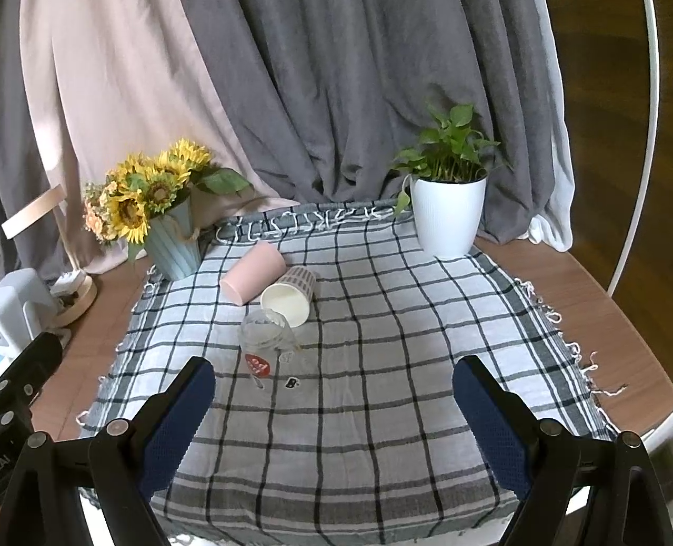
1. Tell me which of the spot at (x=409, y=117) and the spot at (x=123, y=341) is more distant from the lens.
spot at (x=409, y=117)
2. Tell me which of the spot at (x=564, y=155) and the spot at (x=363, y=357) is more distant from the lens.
spot at (x=564, y=155)
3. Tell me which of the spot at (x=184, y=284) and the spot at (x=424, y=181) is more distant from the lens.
spot at (x=184, y=284)
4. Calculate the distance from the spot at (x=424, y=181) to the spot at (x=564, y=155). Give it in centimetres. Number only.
31.4
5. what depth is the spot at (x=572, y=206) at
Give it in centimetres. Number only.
51.7
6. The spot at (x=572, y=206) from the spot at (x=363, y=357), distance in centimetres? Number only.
51.3
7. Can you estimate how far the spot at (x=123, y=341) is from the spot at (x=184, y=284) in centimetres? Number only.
18.1
